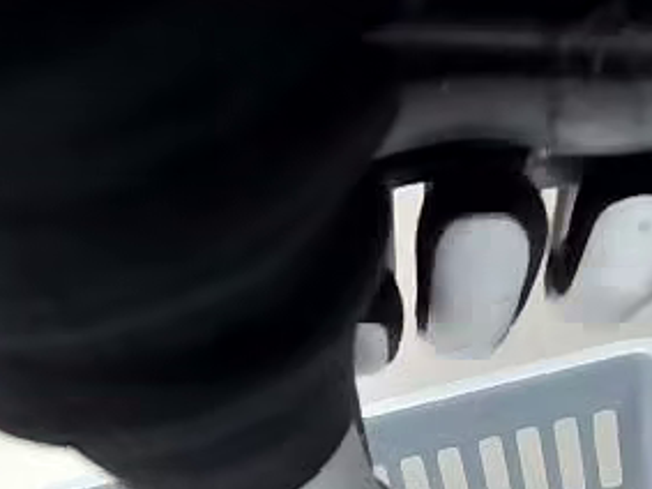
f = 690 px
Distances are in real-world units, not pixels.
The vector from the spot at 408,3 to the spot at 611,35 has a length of twenty-six millimetres.
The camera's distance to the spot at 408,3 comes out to seventy-four millimetres.
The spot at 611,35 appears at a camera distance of eighty-two millimetres.
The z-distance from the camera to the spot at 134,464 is seventy-nine millimetres.
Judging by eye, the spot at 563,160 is ninety-four millimetres from the camera.
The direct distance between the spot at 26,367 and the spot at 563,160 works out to seventy-one millimetres.
